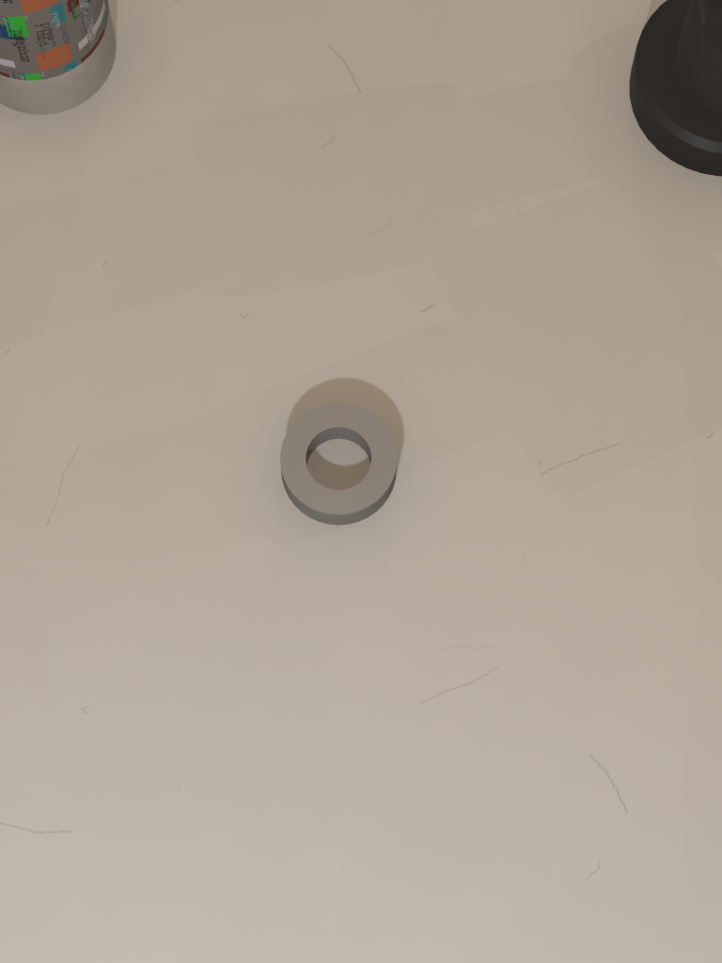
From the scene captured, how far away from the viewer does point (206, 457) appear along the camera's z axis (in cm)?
117.6

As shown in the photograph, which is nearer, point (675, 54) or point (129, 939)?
point (129, 939)

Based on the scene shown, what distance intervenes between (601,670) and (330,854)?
158 mm

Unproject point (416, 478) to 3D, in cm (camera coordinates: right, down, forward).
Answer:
(2.8, -0.2, 117.3)

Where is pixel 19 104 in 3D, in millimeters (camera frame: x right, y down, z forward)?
(-176, -194, 1221)

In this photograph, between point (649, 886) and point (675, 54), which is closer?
point (649, 886)

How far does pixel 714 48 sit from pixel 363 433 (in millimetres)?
250

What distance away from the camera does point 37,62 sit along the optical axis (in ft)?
3.846

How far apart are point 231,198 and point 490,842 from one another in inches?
13.89

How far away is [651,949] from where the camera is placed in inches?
43.64

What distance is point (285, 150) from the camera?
1.223 meters

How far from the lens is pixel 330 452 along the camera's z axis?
3.862ft

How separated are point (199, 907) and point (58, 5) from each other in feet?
1.419

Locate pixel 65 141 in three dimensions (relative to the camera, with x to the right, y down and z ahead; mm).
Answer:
(-153, -175, 1225)

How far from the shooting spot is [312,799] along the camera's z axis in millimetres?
1128

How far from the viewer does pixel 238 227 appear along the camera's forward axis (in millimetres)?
1211

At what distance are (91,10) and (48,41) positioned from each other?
0.027 metres

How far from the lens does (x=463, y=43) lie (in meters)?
1.241

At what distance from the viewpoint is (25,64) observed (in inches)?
46.19
